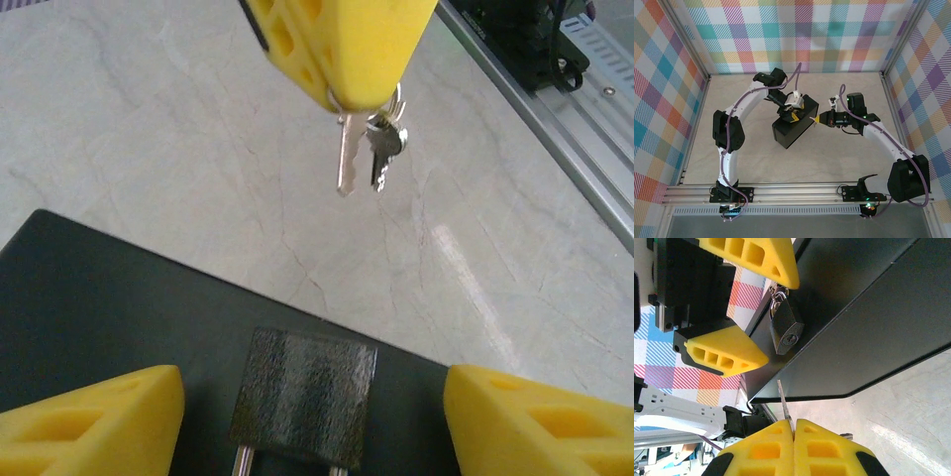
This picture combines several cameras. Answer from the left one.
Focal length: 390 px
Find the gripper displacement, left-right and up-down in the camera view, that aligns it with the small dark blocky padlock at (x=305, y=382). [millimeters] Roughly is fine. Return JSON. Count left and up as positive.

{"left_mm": 2, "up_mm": 1}

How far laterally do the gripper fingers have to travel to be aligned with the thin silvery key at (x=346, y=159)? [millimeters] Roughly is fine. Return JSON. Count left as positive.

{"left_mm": -9}

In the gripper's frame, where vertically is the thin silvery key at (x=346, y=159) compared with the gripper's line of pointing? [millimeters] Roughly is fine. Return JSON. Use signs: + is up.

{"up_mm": 45}

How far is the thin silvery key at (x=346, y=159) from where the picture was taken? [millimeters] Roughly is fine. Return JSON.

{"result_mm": 107}

